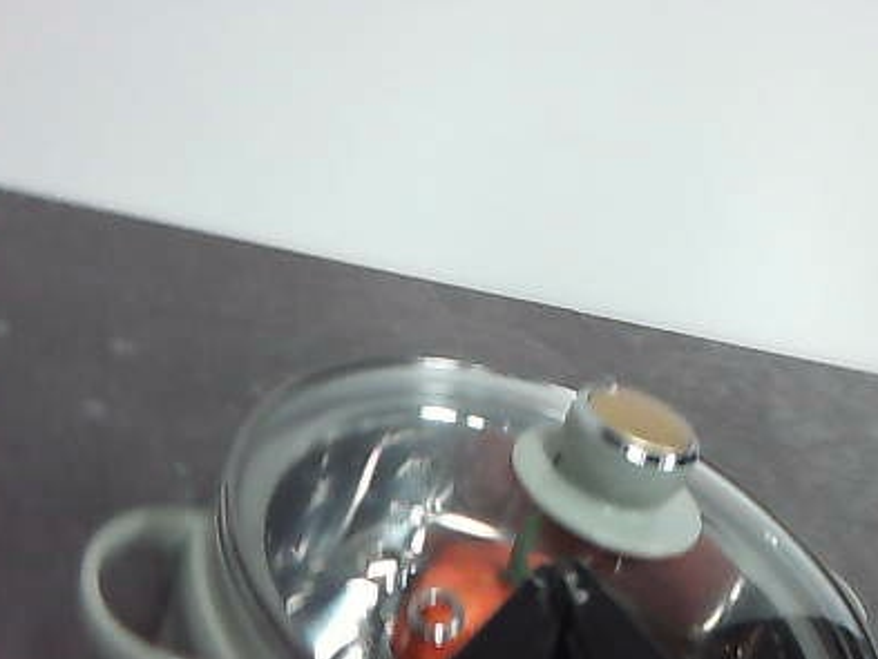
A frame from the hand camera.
Measuring horizontal pixel position from the image's left edge, is the knob @ (611,459) nearer to that edge than the orange-red pumpkin @ (459,602)? Format: JSON
Answer: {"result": "no"}
Which half of a non-mirrored copy of this photo contains the knob @ (611,459), right or left? Format: JSON
Answer: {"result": "right"}
